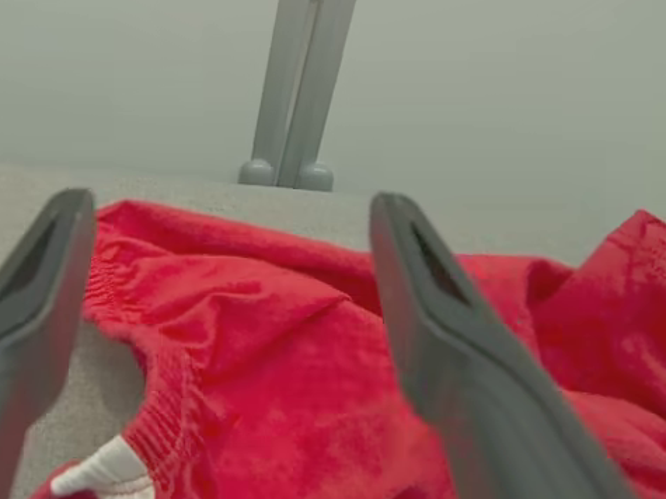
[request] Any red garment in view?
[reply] yes
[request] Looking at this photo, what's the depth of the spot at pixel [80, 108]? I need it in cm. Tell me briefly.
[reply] About 68.0 centimeters.
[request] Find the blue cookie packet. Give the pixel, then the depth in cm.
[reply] I don't see a blue cookie packet.
